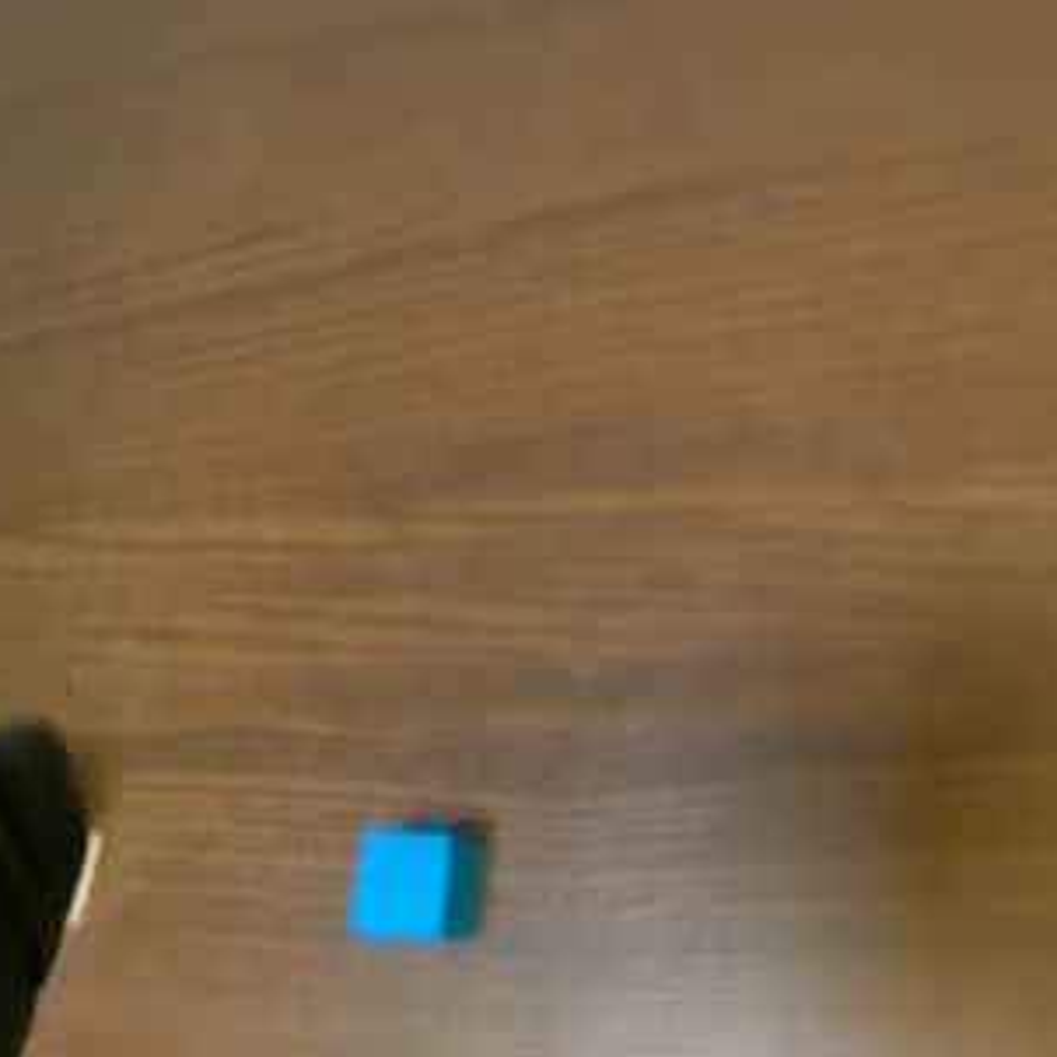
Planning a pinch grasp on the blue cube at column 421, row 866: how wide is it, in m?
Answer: approx. 0.033 m
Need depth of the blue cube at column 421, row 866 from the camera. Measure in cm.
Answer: approx. 29.9 cm
